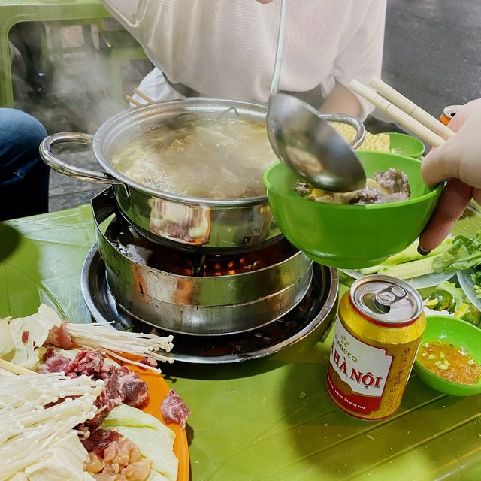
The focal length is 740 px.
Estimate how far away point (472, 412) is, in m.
0.658
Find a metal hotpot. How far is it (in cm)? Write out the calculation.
Pixel: (169, 206)
Endpoints: (43, 143), (268, 208)
Apparent size = sqrt((268 - 43)^2 + (208 - 143)^2) = 234 px
Actual size: about 20.3 cm
Depth = focal length * actual size / apparent size = 740 * 20.3 / 234 = 64.2 cm
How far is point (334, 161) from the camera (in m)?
0.536
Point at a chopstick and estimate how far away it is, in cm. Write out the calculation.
Pixel: (397, 113)
Endpoints: (350, 82), (442, 144)
Apparent size = sqrt((442 - 350)^2 + (144 - 82)^2) = 111 px
Actual size: about 9.2 cm
Depth = focal length * actual size / apparent size = 740 * 9.2 / 111 = 61.3 cm
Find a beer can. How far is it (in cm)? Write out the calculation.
Pixel: (374, 346)
Endpoints: (358, 417), (389, 276)
Apparent size = sqrt((389 - 358)^2 + (417 - 276)^2) = 144 px
Actual size: about 11.9 cm
Depth = focal length * actual size / apparent size = 740 * 11.9 / 144 = 61.2 cm
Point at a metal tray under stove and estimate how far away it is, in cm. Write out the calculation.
Pixel: (228, 343)
Endpoints: (88, 307), (329, 325)
Apparent size = sqrt((329 - 88)^2 + (325 - 307)^2) = 242 px
Actual size: about 23.9 cm
Depth = focal length * actual size / apparent size = 740 * 23.9 / 242 = 73.1 cm
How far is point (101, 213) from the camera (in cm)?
73.1
